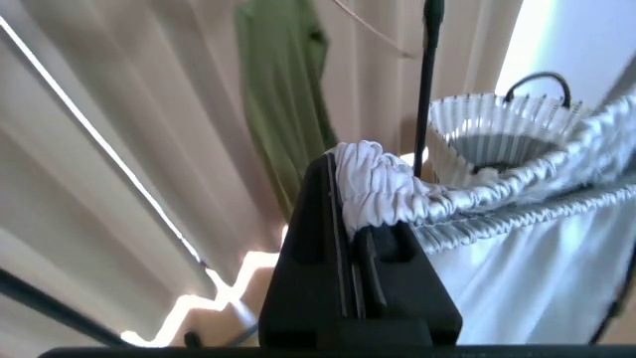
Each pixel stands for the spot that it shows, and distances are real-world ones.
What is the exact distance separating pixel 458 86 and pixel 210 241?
37.92 inches

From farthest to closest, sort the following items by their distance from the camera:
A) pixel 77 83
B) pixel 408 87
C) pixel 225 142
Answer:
pixel 408 87 > pixel 225 142 > pixel 77 83

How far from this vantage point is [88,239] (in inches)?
25.29

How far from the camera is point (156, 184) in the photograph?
661mm

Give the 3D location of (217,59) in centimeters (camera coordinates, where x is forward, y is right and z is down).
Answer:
(59.8, -18.2, -22.3)

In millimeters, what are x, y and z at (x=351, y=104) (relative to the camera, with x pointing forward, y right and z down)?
(854, 95, -197)

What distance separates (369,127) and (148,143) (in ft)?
1.935

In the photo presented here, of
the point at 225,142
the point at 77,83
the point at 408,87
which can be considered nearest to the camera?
the point at 77,83

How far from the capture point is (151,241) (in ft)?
2.386

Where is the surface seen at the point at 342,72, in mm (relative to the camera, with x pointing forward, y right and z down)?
(772, 65, -257)

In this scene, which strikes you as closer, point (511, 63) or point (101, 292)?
point (101, 292)

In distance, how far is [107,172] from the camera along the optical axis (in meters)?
0.585

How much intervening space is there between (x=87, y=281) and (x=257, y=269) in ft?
1.479

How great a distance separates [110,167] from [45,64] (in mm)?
193

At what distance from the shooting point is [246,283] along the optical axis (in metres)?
1.008

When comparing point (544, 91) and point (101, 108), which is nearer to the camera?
point (101, 108)

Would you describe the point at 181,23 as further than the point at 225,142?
No

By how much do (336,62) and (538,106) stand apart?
52.6 centimetres

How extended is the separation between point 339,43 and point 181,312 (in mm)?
848

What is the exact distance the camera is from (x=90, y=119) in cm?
52.5

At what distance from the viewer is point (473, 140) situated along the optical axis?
0.910m

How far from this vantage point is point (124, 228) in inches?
26.27

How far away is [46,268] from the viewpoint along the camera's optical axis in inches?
24.25
